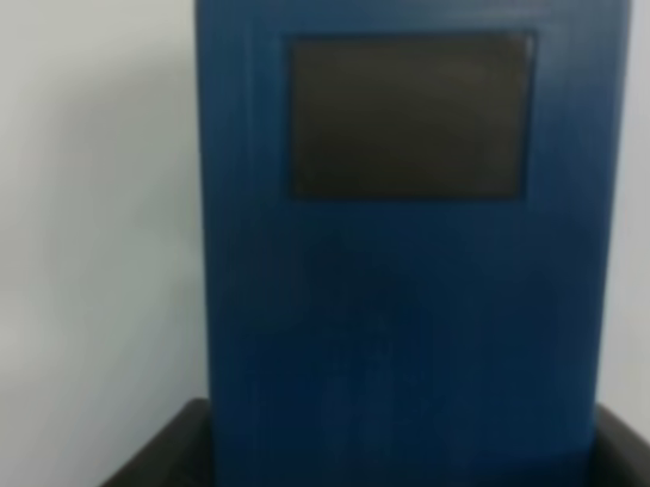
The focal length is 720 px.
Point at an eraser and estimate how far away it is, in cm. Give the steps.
Pixel: (406, 300)
Edges: (206, 286), (604, 286)
Apparent span = 604 - 206 = 398 px
Real span ≈ 5.1 cm
Depth = focal length * real span / apparent span = 720 * 5.1 / 398 = 9.2 cm
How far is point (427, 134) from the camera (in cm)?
9.0
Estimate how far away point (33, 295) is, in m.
0.157
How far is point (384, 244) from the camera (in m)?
0.093
